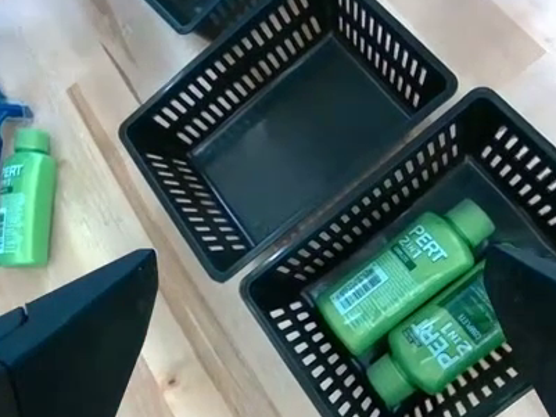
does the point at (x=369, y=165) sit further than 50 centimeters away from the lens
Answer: No
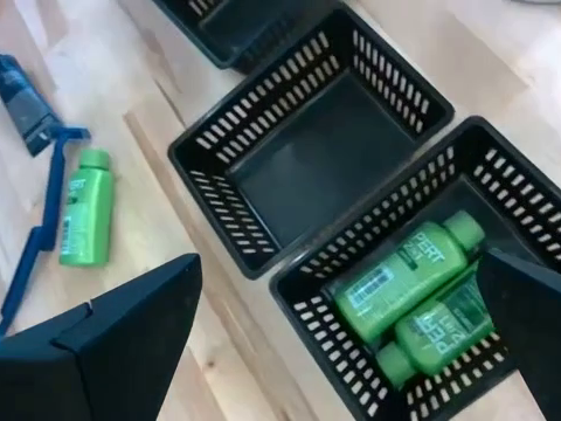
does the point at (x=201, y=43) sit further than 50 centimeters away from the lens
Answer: No
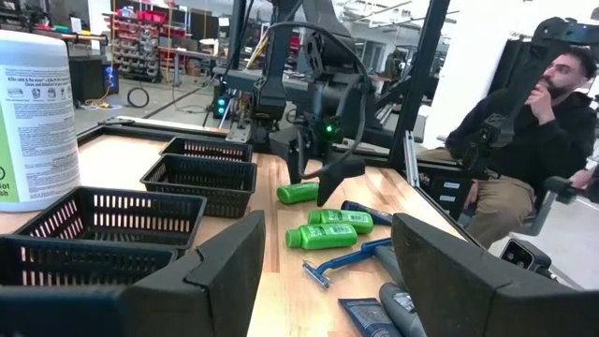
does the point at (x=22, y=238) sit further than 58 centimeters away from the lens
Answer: No
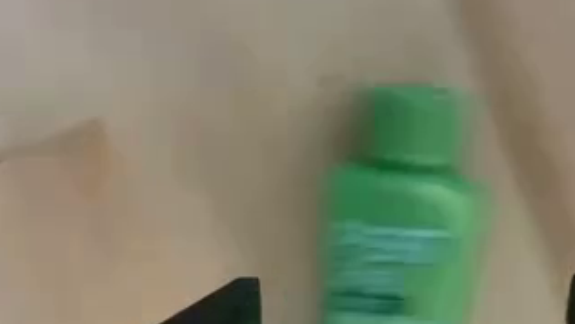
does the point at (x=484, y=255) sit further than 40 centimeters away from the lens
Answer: No
